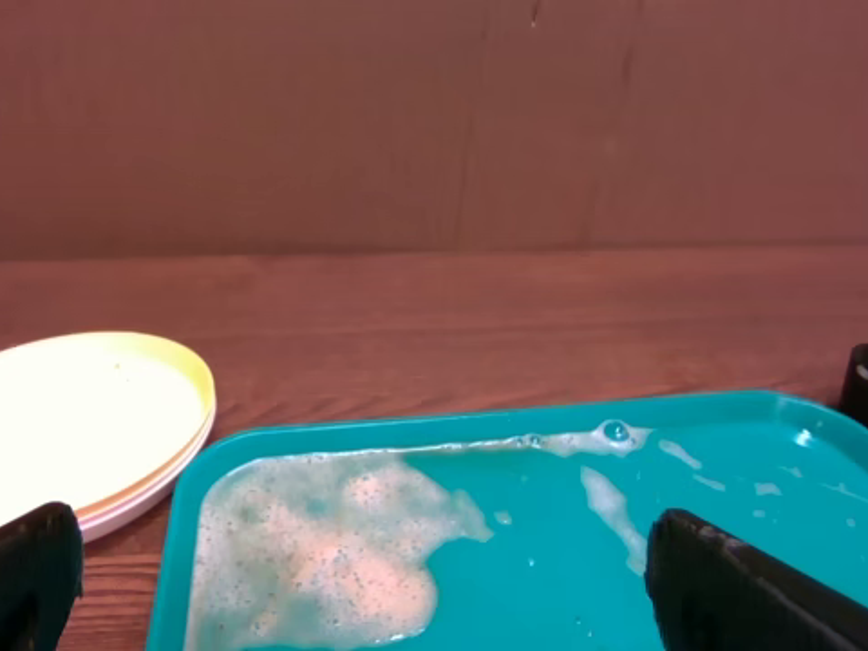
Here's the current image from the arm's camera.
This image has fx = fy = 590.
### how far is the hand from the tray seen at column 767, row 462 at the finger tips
about 14.2 in

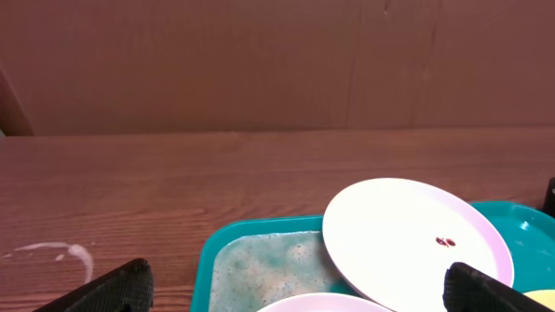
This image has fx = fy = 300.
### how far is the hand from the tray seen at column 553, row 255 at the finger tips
about 14.6 in

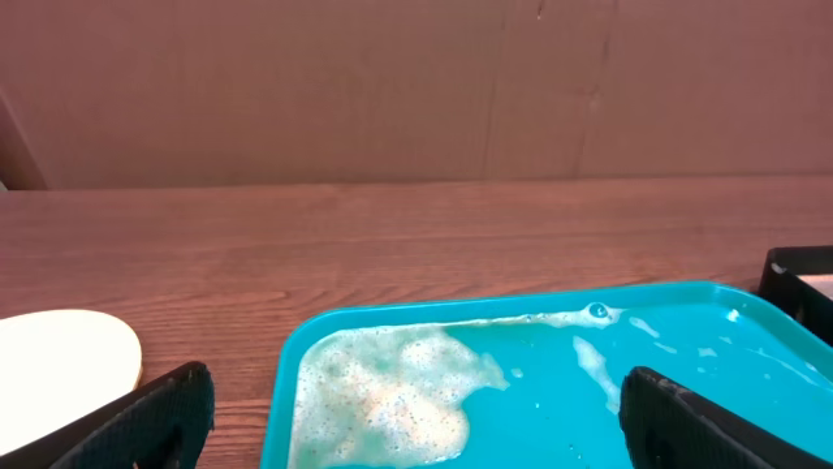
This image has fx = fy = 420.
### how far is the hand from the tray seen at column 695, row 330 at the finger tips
about 13.9 in

